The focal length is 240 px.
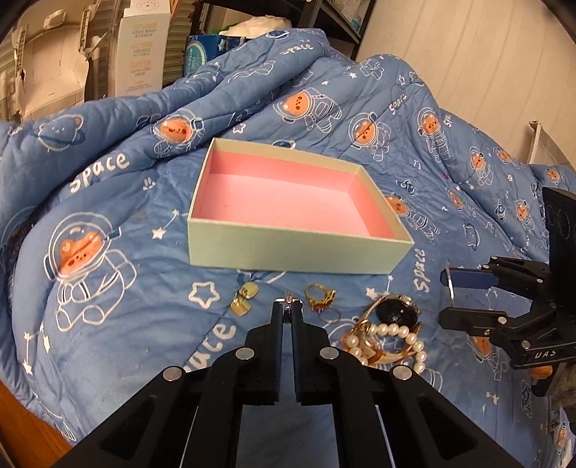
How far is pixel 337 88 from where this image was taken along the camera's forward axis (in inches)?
13.46

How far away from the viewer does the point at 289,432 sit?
0.337 feet

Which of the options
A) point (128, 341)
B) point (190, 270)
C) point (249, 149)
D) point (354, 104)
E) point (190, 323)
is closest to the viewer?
point (128, 341)

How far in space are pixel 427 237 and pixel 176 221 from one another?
328 mm

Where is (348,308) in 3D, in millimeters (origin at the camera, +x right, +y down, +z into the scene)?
(52, 63, 189)

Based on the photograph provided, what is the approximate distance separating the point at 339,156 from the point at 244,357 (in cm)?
39.6

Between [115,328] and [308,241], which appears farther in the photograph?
[308,241]

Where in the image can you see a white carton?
(143, 43)

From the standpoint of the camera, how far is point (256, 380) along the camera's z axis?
0.220 feet

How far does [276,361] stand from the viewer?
3.00 inches

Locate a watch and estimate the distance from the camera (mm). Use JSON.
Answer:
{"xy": [398, 315], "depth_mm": 177}

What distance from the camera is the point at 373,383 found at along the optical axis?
0.215ft

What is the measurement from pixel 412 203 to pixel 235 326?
37.1 centimetres

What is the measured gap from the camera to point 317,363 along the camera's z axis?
0.246 ft

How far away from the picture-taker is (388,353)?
5.98 inches

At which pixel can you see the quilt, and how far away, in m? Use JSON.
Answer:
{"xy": [97, 219], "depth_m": 0.158}

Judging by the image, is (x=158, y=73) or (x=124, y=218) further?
(x=158, y=73)

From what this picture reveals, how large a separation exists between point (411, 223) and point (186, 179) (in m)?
0.32

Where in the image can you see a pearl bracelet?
(388, 342)

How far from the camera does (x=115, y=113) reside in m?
0.19

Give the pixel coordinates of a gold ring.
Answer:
(319,296)

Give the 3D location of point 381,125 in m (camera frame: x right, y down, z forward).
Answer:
(0.184, -0.217, 0.403)

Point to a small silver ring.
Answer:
[287,296]
